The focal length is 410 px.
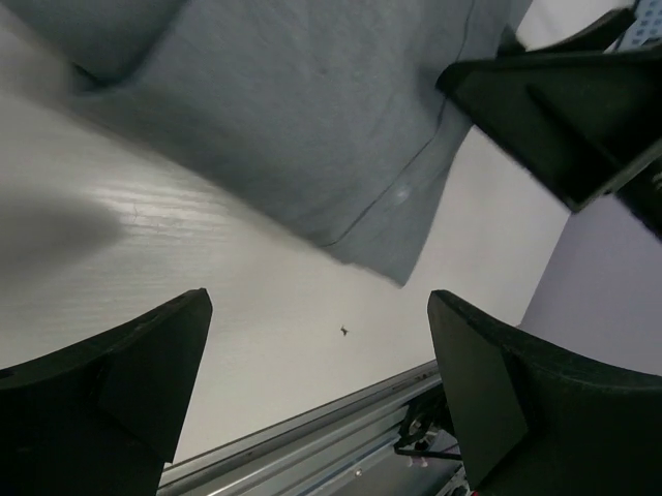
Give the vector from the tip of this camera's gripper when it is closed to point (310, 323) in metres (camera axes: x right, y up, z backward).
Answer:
(-0.010, -0.032, -0.129)

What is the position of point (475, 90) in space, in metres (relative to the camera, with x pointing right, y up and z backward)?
(0.061, 0.070, -0.172)

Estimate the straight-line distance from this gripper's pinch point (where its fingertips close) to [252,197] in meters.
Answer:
0.076

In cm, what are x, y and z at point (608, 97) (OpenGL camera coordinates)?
(11.2, 6.4, -16.4)

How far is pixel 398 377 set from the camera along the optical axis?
1.401ft

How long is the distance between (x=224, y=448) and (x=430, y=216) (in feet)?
0.761

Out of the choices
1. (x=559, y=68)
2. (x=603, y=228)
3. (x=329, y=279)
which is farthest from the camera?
(x=603, y=228)

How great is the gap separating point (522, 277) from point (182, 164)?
0.583 metres

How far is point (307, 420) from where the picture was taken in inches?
12.90

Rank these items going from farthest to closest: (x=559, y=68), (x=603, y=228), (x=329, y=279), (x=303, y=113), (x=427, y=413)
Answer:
1. (x=603, y=228)
2. (x=427, y=413)
3. (x=329, y=279)
4. (x=303, y=113)
5. (x=559, y=68)

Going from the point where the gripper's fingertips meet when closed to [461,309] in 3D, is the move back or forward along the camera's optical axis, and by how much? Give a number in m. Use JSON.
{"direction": "back", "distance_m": 0.031}

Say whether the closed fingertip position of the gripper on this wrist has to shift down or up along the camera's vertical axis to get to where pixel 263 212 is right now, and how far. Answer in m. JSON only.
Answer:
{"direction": "up", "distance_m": 0.038}

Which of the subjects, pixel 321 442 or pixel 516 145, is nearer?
pixel 516 145

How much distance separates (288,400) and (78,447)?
23.2cm

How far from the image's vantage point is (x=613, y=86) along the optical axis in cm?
16.2

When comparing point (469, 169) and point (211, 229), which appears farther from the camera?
point (469, 169)

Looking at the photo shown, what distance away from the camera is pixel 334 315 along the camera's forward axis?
0.970ft

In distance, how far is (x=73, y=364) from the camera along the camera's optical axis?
8.1 centimetres

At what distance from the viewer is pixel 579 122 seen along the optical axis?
168mm

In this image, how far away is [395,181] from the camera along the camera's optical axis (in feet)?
0.899

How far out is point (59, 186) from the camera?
0.463 ft

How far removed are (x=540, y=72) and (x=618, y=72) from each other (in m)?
0.029

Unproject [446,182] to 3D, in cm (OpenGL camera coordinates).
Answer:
(9.3, 5.9, -33.5)

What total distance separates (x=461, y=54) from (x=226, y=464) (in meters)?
0.305

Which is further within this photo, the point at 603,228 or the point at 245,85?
the point at 603,228

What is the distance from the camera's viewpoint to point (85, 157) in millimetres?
143

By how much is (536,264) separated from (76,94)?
2.200 feet
